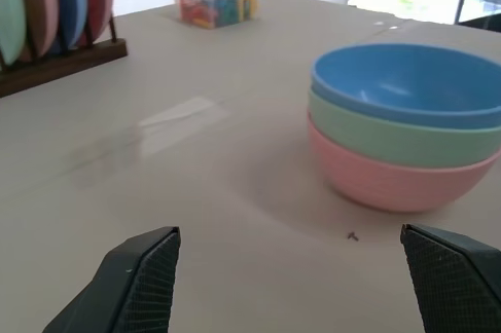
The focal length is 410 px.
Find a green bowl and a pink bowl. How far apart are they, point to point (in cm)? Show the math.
Green bowl: at (403, 141), depth ≈ 22.4 cm
Pink bowl: at (396, 181), depth ≈ 23.8 cm
Gap in the image plane ≈ 2.1 cm
Depth gap = 23.8 − 22.4 = 1.4 cm
Distance = √(gap in the image plane² + depth gap²) = √(2.1² + 1.4²) = 2.5 cm
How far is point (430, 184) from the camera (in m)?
0.235
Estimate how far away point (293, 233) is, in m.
0.267
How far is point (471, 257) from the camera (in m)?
0.075
